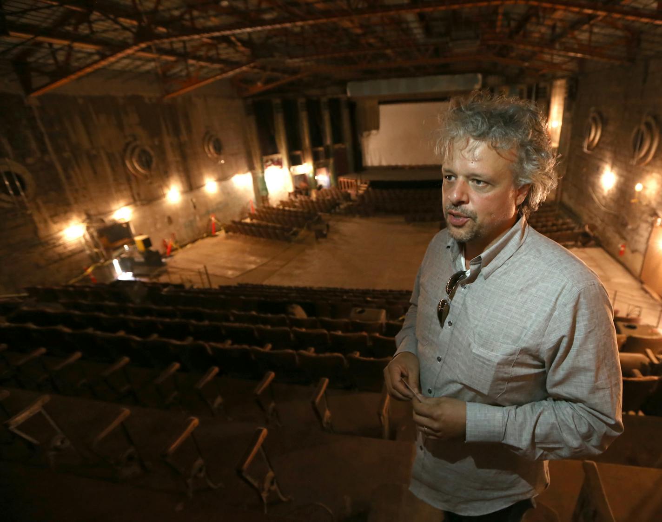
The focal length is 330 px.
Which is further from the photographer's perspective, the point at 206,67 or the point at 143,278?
the point at 206,67

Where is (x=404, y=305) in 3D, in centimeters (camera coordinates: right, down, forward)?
(127, 77, 573)

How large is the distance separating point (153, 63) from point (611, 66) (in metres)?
15.0

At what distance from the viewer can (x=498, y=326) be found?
3.52ft

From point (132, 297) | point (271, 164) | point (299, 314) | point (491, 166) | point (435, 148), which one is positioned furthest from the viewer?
point (271, 164)

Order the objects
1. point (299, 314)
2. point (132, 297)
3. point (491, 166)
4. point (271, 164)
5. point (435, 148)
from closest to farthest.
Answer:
1. point (491, 166)
2. point (435, 148)
3. point (299, 314)
4. point (132, 297)
5. point (271, 164)

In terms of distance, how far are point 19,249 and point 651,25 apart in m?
15.9

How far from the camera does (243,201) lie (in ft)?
59.4

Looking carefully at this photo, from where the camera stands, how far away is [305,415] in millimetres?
2881

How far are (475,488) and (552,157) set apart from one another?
1280mm

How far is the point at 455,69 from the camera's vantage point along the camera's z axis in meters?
17.5

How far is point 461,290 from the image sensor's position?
1209 mm

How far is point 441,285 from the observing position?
134 cm

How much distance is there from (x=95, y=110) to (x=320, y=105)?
1313 cm

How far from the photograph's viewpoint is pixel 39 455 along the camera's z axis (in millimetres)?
2211

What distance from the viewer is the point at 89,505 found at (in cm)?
161

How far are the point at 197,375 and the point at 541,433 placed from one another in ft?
11.0

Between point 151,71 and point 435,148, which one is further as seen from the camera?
point 151,71

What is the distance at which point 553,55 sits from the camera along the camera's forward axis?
12633mm

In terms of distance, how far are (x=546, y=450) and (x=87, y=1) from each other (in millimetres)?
9578

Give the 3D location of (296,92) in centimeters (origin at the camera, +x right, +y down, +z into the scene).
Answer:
(-204, -1004, 1980)

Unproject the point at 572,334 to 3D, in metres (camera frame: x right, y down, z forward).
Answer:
(0.71, 0.22, 0.97)

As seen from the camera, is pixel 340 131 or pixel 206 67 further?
pixel 340 131
